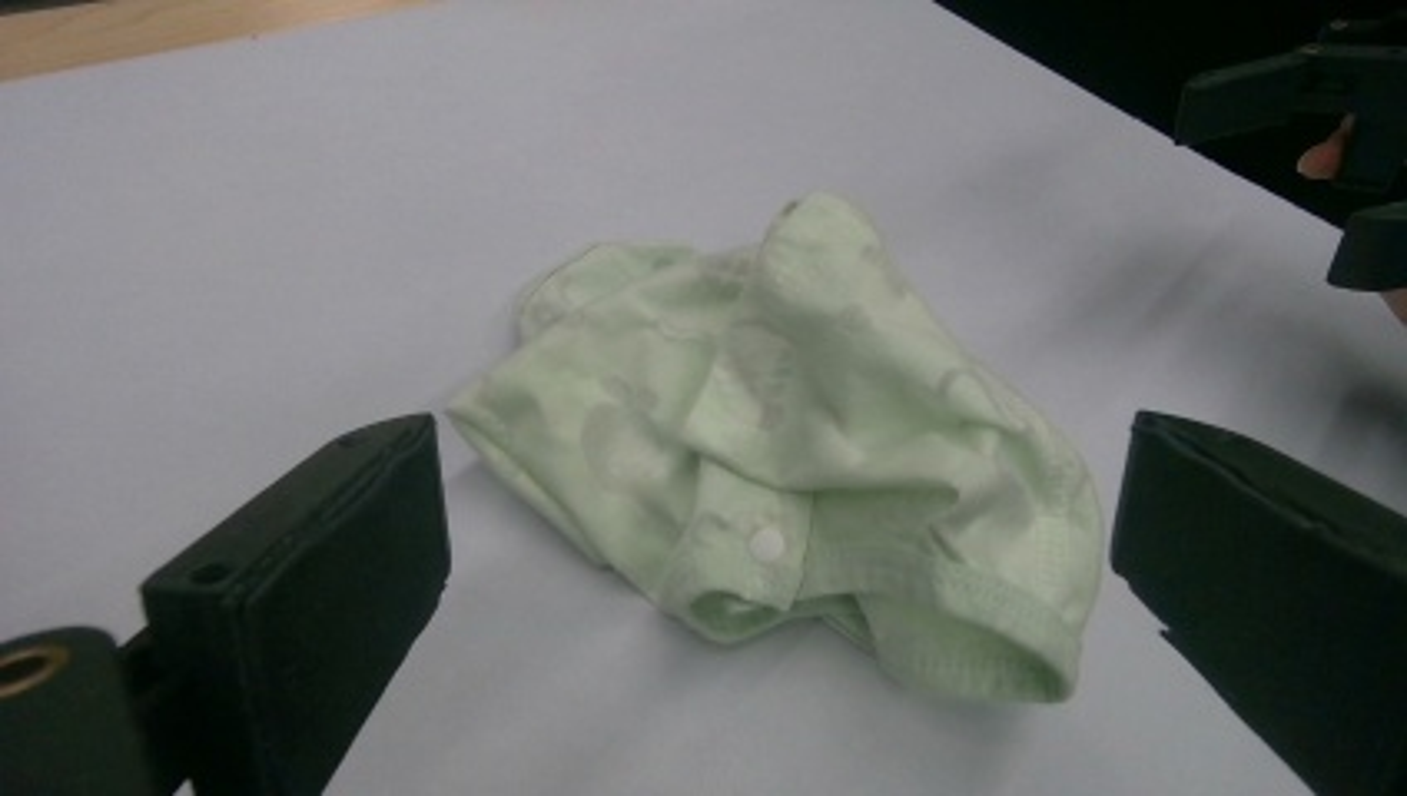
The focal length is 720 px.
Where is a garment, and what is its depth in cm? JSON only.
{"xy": [798, 449], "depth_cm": 18.7}
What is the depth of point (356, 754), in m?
0.16
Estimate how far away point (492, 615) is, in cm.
18.9
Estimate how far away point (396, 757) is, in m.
0.17
